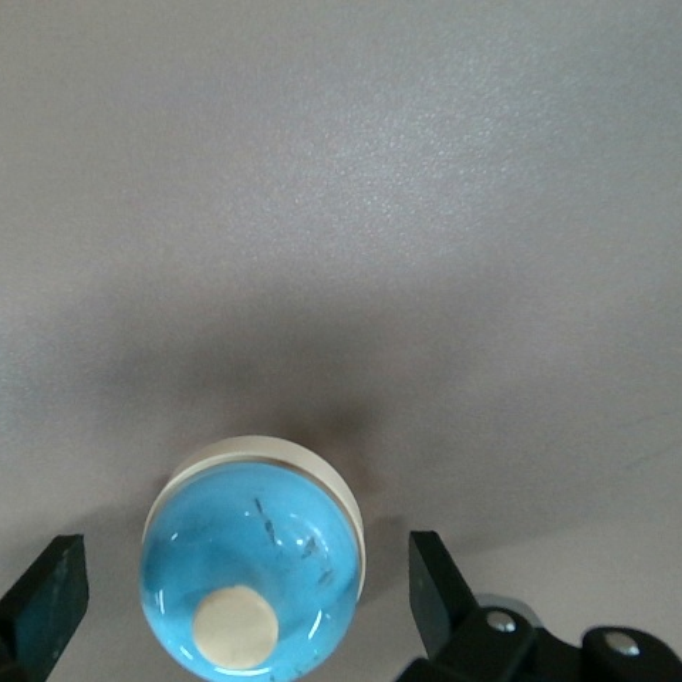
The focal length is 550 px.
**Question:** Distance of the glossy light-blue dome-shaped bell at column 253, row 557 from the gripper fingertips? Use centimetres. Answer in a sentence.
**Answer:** The Euclidean distance from the gripper fingertips to the glossy light-blue dome-shaped bell at column 253, row 557 is 4 centimeters.

